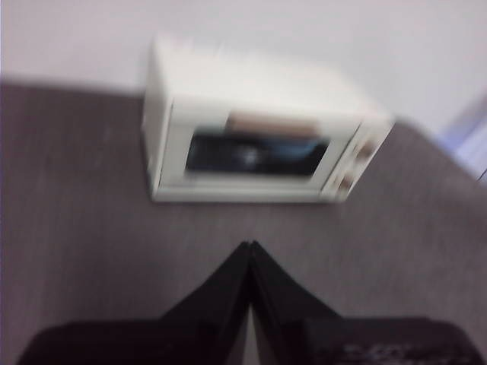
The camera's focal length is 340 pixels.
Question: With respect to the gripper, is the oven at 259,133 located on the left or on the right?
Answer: right

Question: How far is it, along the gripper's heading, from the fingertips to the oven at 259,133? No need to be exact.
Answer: about 379 mm

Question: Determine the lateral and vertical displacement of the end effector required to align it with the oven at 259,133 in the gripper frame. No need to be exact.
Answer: right by 13 mm, down by 34 mm

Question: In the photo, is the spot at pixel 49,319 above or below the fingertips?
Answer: below

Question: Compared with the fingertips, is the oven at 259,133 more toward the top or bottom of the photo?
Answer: top

